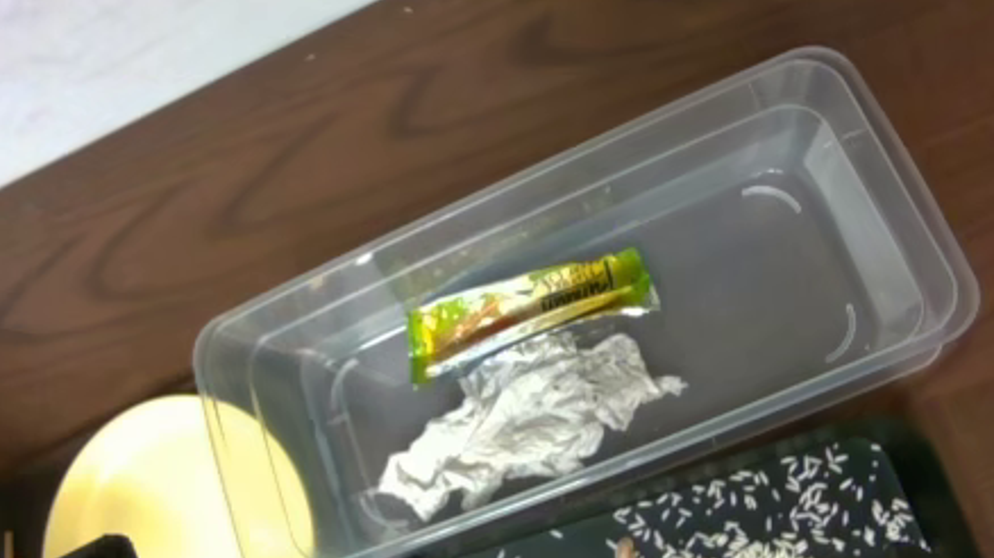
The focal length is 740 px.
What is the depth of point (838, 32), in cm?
39.8
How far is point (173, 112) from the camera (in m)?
0.516
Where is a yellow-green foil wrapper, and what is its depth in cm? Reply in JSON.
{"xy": [482, 318], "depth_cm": 39.8}
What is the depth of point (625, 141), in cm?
33.9
